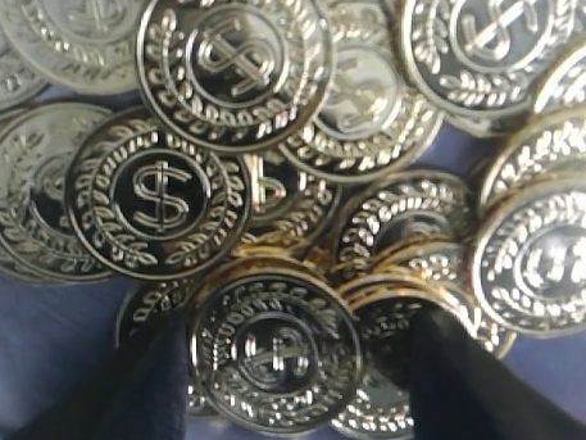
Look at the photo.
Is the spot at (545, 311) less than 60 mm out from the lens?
Nope
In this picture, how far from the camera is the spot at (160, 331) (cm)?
10.6 cm
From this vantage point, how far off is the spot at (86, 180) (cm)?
11.0 cm
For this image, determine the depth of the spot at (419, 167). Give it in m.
0.114 m
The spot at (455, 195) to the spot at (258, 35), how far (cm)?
4.6 cm
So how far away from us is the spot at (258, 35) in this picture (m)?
0.103 m
